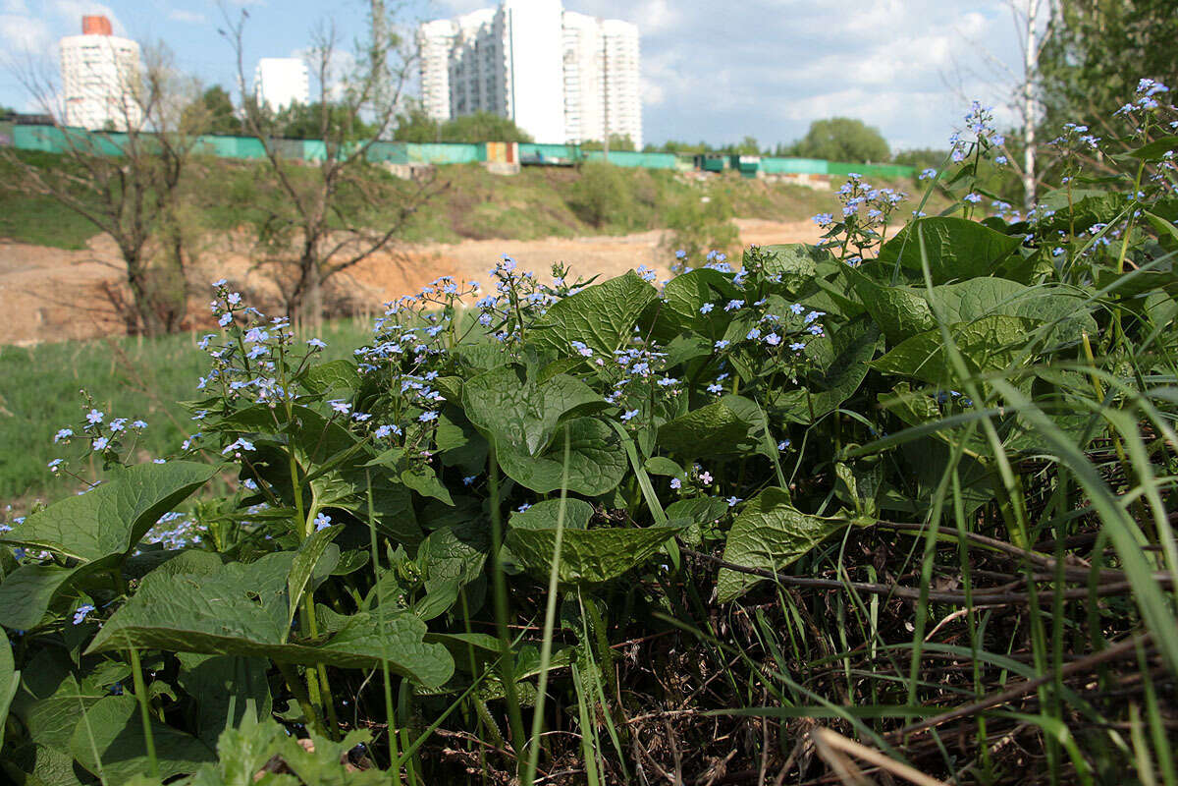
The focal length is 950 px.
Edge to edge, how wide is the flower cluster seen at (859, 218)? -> About 0.051 meters
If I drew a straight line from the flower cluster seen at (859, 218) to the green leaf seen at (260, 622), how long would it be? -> About 0.452 meters
